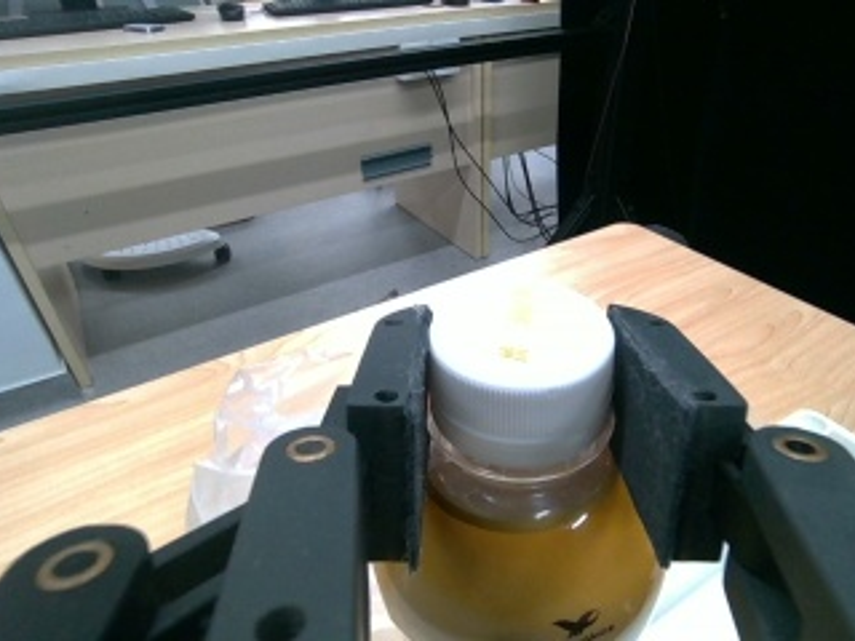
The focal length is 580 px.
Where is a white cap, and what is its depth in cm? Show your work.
Pixel: (522, 343)
Edges: (431, 377), (610, 377)
Span in pixels = 610 - 431 = 179 px
Physical span: about 2.7 cm
Depth = focal length * physical span / span in pixels = 580 * 2.7 / 179 = 8.7 cm
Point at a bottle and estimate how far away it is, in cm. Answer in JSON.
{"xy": [538, 570], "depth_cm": 8.4}
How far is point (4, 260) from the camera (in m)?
1.20
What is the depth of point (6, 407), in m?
1.33
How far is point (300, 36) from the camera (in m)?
1.27
